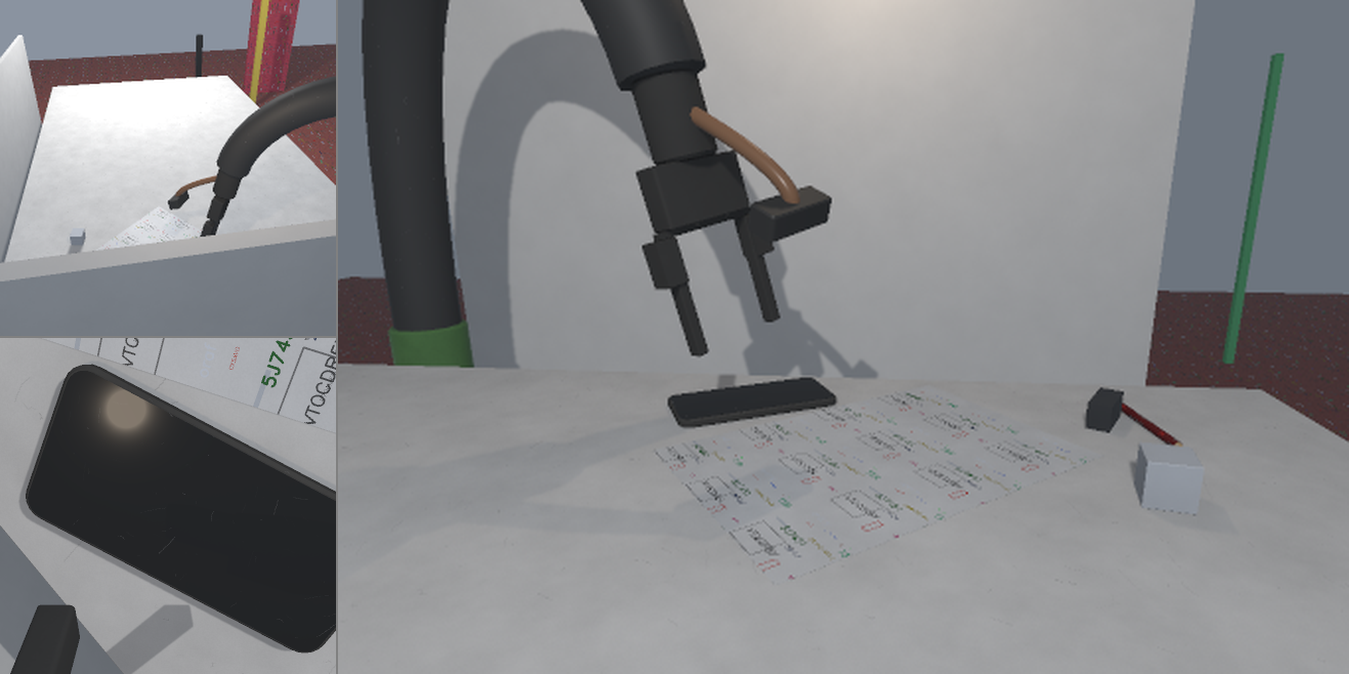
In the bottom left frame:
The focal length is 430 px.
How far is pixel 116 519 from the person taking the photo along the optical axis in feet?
0.62

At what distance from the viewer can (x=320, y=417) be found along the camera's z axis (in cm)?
16.4

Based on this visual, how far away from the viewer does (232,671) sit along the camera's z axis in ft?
0.71

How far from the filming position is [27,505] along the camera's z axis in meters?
0.20

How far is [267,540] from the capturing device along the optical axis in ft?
0.58

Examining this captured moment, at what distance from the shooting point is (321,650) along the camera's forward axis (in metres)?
0.20

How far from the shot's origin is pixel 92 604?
0.715 ft

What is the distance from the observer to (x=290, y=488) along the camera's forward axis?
0.17 m

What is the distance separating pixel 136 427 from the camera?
0.564 feet
